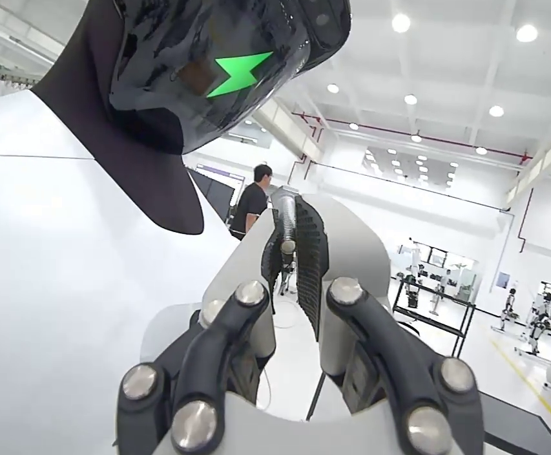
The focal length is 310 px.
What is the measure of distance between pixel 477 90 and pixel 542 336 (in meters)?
4.688

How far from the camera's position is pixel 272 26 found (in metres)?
0.235

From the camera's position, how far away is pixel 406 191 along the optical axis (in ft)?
22.118

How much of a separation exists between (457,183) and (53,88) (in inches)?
296.47

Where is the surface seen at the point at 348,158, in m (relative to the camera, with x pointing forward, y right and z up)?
(7.282, 1.660, 1.636)

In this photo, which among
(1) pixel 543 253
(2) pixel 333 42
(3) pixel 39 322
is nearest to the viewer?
(3) pixel 39 322

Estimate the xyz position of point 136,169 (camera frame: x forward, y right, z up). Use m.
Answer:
(0.260, -0.111, 0.046)

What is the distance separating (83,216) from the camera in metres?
0.209

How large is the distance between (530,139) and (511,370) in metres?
4.349

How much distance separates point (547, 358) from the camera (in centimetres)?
486.1

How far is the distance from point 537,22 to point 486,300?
5.041 metres

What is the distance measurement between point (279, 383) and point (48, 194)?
2.629 metres

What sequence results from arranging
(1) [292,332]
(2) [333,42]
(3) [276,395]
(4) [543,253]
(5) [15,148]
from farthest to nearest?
(4) [543,253], (1) [292,332], (3) [276,395], (2) [333,42], (5) [15,148]

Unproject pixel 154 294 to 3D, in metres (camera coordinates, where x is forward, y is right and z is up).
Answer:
(0.224, -0.083, -0.046)

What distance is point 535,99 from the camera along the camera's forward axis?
428.1 centimetres

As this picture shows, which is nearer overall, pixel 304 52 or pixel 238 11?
pixel 238 11

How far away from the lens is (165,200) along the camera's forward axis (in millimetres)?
272

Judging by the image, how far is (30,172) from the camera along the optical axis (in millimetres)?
200

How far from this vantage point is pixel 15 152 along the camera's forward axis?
0.659 ft

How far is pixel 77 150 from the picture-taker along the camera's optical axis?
0.743 feet

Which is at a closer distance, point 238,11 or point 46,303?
point 46,303

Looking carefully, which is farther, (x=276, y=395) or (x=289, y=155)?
(x=289, y=155)

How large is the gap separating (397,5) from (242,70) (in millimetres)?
4599
